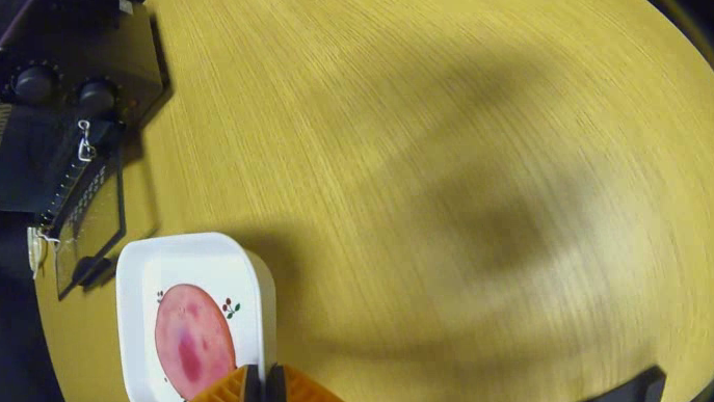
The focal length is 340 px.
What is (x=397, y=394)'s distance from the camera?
18.2cm

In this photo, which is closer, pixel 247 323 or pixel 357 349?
pixel 247 323

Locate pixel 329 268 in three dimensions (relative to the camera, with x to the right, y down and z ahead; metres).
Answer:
(-0.017, 0.051, 0.216)

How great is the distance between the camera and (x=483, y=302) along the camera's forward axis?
17.9 cm

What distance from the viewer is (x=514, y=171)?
188 millimetres

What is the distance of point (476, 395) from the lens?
16.4cm

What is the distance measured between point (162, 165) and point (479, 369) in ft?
1.122

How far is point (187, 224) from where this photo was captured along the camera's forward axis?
0.269 meters

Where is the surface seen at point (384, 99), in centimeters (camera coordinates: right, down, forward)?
(2.2, -8.2, 22.7)

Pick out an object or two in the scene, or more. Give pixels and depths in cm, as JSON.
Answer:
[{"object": "white rounded-rectangular ceramic plate", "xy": [135, 335], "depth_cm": 18.4}, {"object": "pale yellow wood-grain table", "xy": [427, 157], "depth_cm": 20.9}, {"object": "black boxy toaster oven", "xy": [63, 106], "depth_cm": 21.8}]

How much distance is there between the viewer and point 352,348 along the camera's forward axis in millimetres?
199

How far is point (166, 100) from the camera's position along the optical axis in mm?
317

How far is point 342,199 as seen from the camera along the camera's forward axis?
0.223 metres

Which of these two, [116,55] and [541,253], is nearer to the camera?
[541,253]

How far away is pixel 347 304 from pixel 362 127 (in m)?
0.136

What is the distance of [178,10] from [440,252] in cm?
48.8

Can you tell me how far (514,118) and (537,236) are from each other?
0.083 metres
